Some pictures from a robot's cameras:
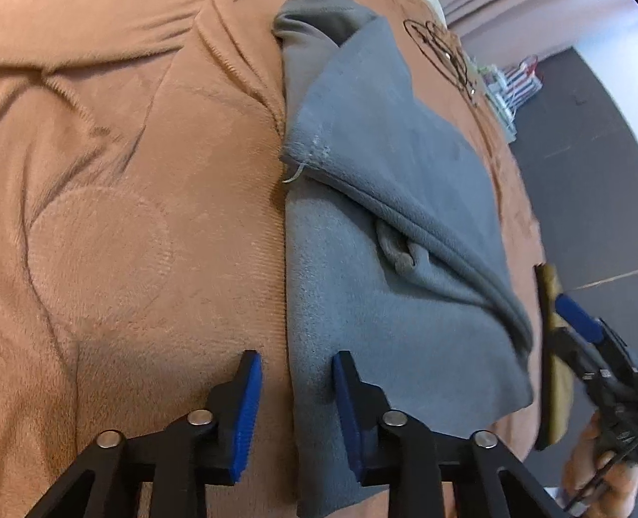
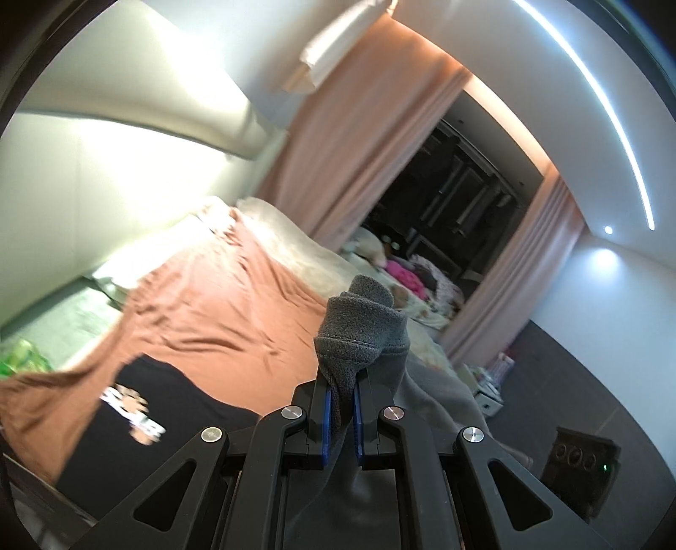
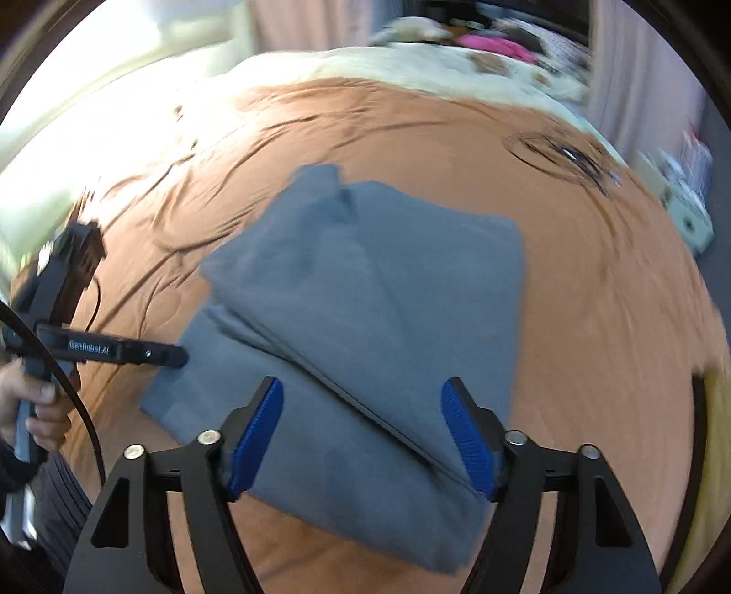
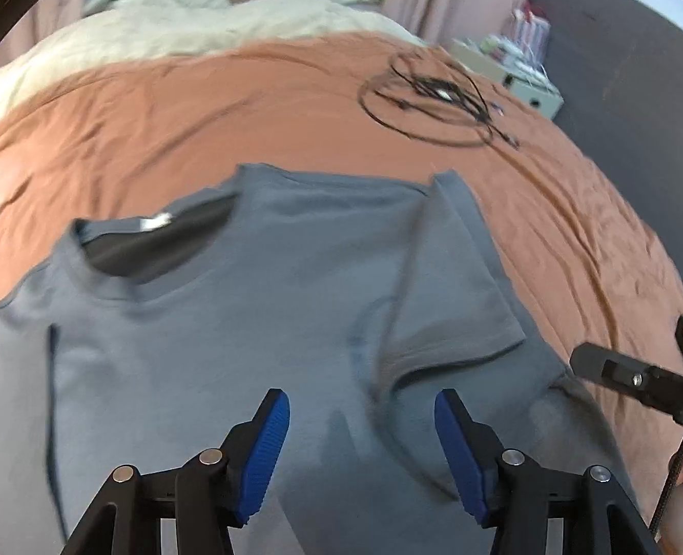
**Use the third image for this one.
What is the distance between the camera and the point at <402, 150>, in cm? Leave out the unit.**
46.4

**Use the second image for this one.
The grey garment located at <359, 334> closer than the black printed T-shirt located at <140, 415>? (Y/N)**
Y

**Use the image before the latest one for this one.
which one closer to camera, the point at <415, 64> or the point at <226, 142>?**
point at <226, 142>

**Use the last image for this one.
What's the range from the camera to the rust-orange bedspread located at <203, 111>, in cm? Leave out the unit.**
32.9

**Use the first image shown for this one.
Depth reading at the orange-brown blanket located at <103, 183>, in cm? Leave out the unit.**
9.0

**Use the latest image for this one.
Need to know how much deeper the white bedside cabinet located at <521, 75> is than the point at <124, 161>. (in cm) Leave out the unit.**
64.3

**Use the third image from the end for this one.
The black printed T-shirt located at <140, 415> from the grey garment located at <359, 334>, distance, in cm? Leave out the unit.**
42.0

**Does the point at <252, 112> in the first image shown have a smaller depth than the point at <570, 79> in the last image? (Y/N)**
Y

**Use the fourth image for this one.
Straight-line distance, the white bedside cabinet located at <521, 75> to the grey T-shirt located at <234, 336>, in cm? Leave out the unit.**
136.4

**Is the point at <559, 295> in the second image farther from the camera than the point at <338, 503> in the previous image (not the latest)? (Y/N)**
Y

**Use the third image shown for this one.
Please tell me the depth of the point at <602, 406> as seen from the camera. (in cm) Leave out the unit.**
20.6

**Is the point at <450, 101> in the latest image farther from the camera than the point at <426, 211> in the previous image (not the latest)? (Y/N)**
Y

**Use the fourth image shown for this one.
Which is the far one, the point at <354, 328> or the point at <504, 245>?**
point at <504, 245>

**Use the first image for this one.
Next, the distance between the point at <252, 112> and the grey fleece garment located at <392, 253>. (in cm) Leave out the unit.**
10.2

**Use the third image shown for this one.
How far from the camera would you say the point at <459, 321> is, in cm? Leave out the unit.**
25.3

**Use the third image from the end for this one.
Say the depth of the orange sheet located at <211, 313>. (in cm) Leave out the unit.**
61.9

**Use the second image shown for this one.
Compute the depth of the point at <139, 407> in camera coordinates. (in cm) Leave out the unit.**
30.3

